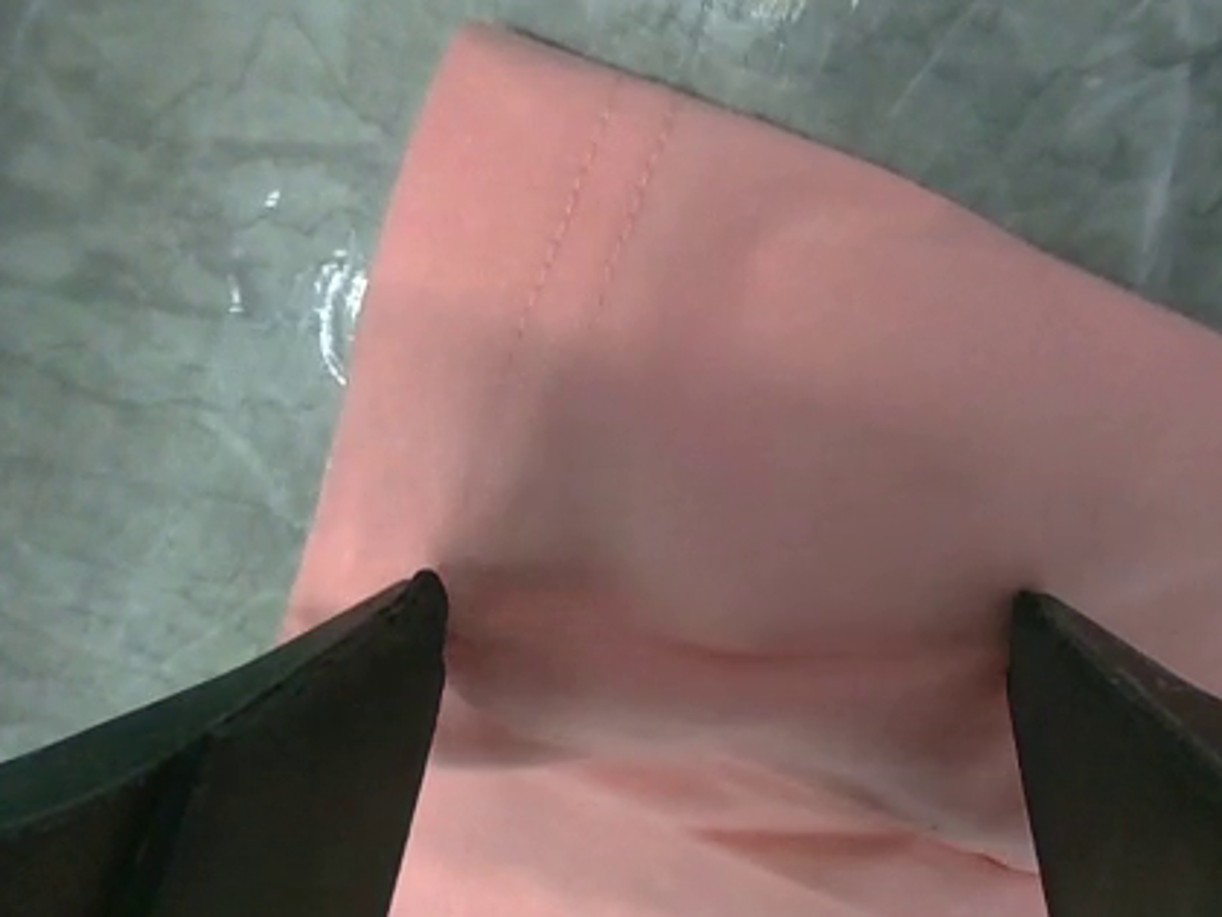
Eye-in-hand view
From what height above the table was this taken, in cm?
The camera is at 14.0 centimetres.
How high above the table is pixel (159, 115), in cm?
Its height is 0.0 centimetres.
